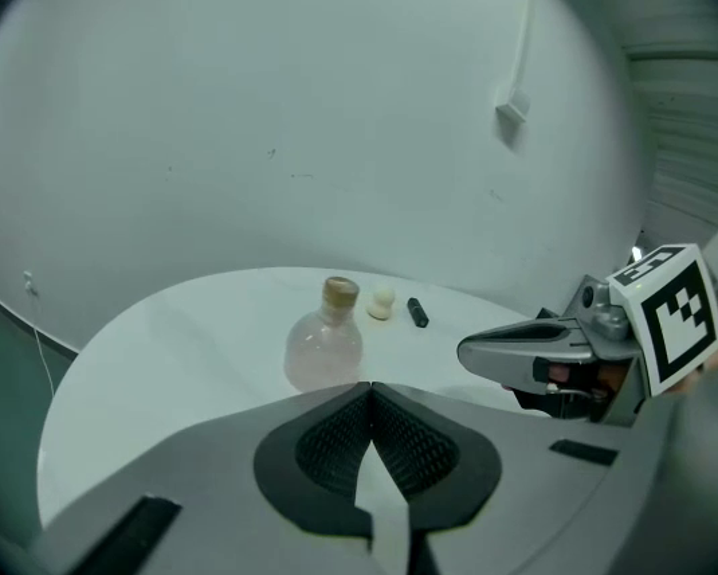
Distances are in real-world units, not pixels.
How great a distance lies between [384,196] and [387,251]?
141mm

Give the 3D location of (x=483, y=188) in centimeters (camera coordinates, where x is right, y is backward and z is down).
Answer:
(35.0, -47.8, -27.8)

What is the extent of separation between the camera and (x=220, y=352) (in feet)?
0.65

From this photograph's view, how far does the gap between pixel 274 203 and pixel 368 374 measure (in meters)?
0.40

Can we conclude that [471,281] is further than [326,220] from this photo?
Yes

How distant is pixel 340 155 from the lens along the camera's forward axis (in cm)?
39.4

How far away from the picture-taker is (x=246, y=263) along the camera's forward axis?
0.47m

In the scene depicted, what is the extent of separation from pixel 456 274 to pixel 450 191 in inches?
10.14

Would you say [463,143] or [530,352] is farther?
[463,143]

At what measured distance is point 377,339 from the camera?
297 mm

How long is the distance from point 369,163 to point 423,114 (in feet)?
0.59

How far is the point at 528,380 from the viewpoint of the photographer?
0.352 feet

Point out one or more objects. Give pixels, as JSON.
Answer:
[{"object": "bottle", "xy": [326, 347]}]

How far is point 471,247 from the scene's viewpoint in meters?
0.56

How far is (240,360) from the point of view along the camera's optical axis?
0.20m

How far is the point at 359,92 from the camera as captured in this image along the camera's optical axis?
333mm

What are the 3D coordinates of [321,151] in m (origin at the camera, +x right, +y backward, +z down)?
(-0.083, -0.384, -0.293)

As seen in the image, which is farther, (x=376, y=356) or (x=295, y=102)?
(x=295, y=102)
